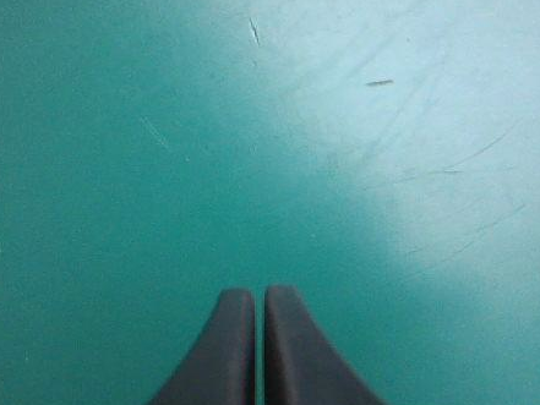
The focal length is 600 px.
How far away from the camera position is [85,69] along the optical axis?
0.735ft

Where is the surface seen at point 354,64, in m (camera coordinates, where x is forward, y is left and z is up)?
(0.213, -0.030, 0.049)

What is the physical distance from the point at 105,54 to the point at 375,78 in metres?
0.100

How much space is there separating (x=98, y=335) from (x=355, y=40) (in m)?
0.143

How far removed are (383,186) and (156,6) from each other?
0.106 metres

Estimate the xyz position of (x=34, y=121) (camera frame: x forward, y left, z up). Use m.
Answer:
(0.227, 0.089, 0.031)

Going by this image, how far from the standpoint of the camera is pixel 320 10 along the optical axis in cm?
21.4

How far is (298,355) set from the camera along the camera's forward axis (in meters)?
0.090

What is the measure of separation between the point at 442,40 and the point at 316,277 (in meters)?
0.093

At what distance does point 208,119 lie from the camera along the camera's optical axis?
219 millimetres

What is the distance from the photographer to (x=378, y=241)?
0.702ft

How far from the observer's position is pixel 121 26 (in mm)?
222

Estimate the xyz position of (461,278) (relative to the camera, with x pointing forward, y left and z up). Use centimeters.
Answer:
(21.2, -6.5, -2.6)

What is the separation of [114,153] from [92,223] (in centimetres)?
2.7

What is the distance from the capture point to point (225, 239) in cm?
22.0

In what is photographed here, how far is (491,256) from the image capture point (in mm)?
210

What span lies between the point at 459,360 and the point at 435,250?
0.038 meters

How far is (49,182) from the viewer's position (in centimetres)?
22.7
